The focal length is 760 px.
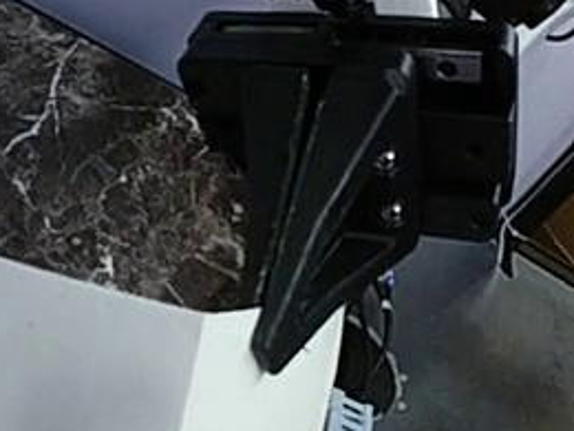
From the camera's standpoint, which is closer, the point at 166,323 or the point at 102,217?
the point at 166,323

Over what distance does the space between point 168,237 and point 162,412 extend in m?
0.446

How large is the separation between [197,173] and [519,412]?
0.379 meters

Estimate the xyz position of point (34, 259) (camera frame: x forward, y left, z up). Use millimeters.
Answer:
(515, 178, -33)

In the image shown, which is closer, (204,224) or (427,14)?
(427,14)

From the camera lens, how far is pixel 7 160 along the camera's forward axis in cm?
56.0

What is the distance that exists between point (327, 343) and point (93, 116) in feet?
1.540

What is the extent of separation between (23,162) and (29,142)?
26 millimetres

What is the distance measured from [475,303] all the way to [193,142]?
33.1 cm

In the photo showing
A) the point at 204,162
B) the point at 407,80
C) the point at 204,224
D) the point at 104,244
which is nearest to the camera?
the point at 407,80

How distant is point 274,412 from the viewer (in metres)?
0.206

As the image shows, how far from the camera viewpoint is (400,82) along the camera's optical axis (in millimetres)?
198

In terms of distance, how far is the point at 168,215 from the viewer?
0.618m

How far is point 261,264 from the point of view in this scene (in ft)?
0.613

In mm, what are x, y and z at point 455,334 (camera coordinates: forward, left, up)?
(716, -164, -115)

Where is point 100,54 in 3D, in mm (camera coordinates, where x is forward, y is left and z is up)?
(720, 183, 159)

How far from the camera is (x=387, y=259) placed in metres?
0.227

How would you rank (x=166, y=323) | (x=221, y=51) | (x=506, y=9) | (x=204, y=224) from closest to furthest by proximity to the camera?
(x=166, y=323)
(x=221, y=51)
(x=506, y=9)
(x=204, y=224)

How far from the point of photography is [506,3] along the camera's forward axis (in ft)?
0.990

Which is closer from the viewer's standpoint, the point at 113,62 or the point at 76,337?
the point at 76,337

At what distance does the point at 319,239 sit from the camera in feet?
0.616

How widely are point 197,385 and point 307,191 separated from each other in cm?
5.7

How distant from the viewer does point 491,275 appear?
0.824 metres
